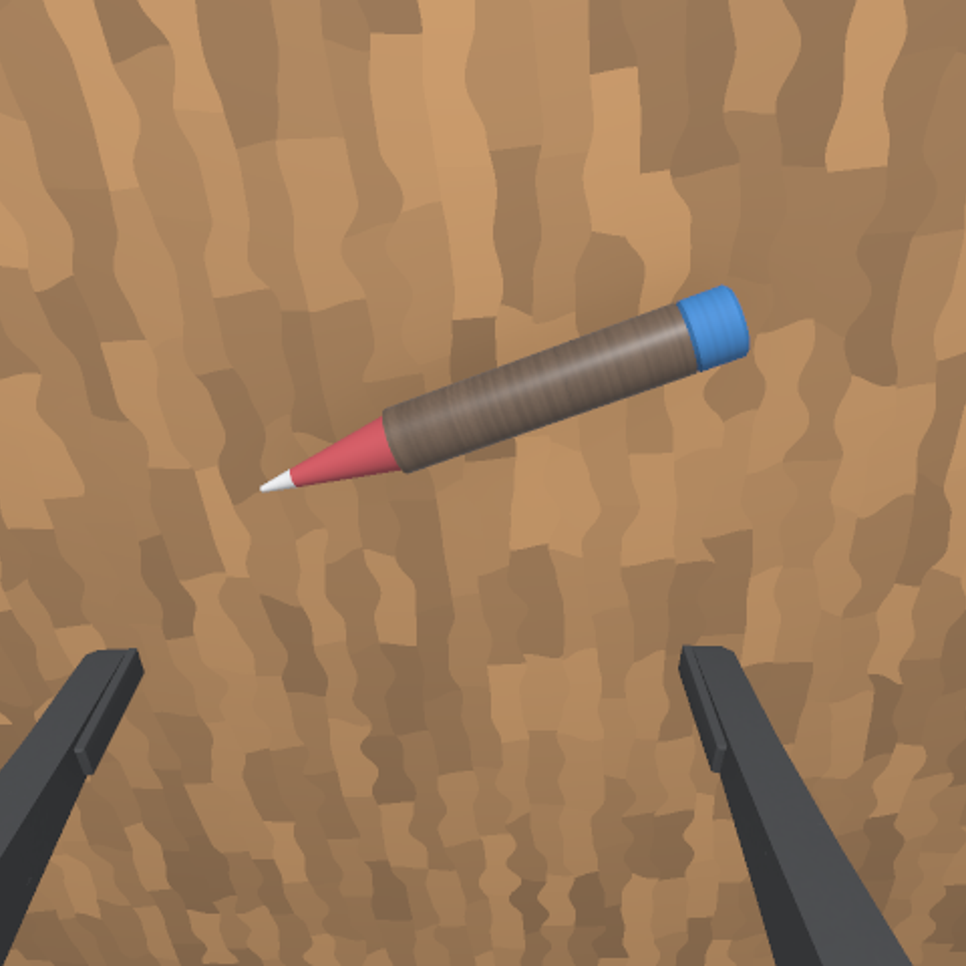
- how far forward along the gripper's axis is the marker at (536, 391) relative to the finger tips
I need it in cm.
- about 6.1 cm
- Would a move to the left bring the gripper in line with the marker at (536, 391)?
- nope
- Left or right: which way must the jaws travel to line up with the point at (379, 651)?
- left
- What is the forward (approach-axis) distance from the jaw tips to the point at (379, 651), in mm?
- about 74 mm
